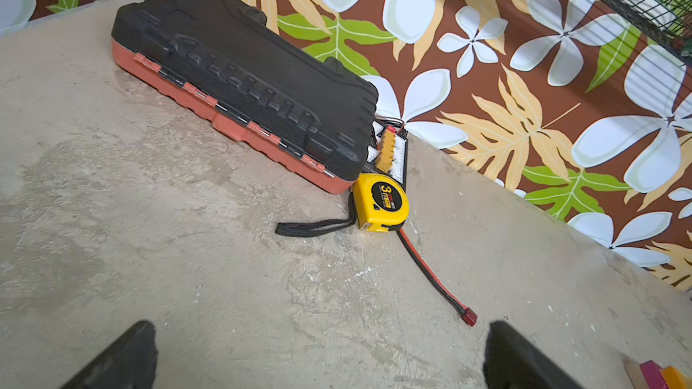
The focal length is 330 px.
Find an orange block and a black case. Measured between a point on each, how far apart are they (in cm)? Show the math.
Orange block: pixel (681, 386), depth ~ 34.0 cm
Black case: pixel (205, 35), depth ~ 33.3 cm
Gap across the image ~ 58.6 cm
Depth gap = 34.0 - 33.3 = 0.7 cm
Straight-line distance = sqrt(gap across the image**2 + depth gap**2) = sqrt(58.6**2 + 0.7**2) = 58.6 cm
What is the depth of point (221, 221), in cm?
26.5
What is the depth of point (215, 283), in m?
0.228
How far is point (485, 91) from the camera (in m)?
0.553
